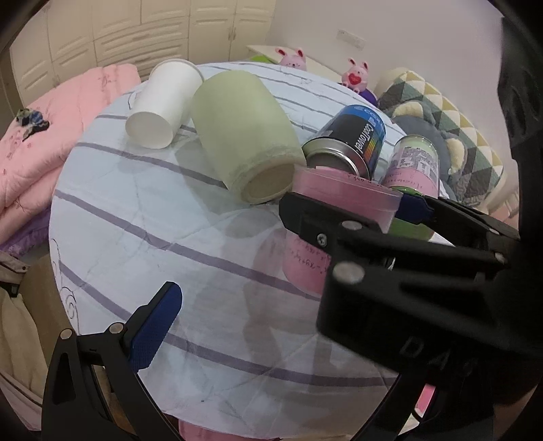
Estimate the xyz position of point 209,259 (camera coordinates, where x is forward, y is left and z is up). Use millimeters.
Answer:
(137, 39, -24)

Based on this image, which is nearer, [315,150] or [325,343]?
[325,343]

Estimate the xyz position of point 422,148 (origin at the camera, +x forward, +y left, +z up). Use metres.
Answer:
(0.169, -0.168, 0.081)

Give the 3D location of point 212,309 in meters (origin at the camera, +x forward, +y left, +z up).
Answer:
(0.120, 0.034, -0.054)

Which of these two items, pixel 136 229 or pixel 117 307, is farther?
pixel 136 229

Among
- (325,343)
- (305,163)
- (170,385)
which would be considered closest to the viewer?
(170,385)

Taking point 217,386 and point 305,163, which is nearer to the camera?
point 217,386

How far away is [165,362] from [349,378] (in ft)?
0.39

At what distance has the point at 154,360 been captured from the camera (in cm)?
9.5

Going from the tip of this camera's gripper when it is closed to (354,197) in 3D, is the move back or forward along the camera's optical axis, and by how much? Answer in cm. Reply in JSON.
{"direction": "back", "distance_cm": 4.8}

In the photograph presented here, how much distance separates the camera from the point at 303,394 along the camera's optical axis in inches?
3.87

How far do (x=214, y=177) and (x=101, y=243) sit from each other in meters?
0.11

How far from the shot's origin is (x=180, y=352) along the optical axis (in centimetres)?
10.2

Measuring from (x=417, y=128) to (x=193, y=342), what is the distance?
35.26 inches

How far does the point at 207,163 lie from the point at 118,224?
9.5 centimetres

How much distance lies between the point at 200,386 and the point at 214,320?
0.151 feet

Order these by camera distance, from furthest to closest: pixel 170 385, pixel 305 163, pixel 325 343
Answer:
pixel 305 163
pixel 325 343
pixel 170 385

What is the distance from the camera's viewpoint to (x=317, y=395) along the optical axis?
0.321 ft

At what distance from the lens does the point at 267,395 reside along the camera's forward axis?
0.10 metres

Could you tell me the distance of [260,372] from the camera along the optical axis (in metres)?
0.10

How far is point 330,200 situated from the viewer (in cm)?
9.0

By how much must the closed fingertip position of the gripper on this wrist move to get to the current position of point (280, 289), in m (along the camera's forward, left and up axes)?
(0.004, -0.009, -0.010)

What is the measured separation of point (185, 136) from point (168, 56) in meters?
1.80

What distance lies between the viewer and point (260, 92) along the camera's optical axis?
146mm

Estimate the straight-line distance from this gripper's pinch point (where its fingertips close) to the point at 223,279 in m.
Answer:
0.03

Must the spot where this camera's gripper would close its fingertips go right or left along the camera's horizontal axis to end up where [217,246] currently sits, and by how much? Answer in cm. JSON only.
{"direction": "left", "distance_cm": 3.5}

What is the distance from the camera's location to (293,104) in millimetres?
265
